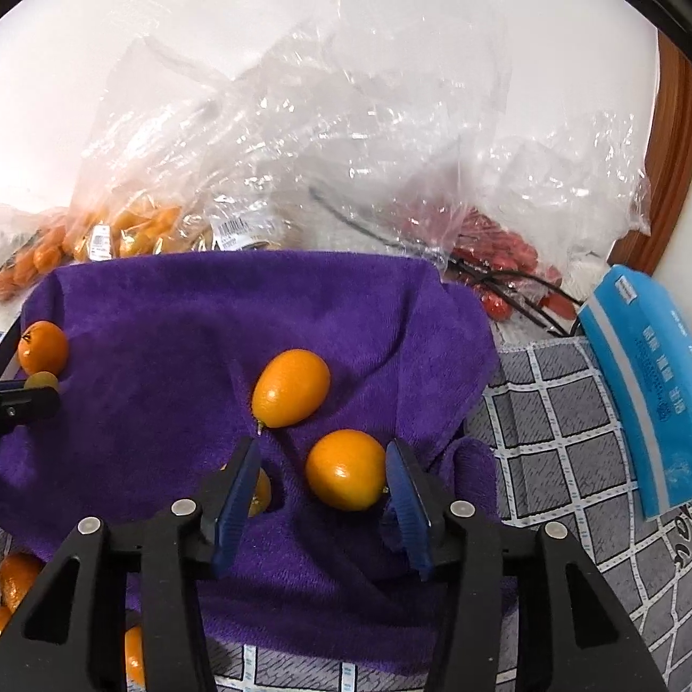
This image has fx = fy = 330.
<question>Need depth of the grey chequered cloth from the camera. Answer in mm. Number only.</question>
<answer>151</answer>
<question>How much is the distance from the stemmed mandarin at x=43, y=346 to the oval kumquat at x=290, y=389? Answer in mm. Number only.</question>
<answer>179</answer>
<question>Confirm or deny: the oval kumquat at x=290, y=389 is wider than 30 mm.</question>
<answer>yes</answer>
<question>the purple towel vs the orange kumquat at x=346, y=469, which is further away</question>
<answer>purple towel</answer>
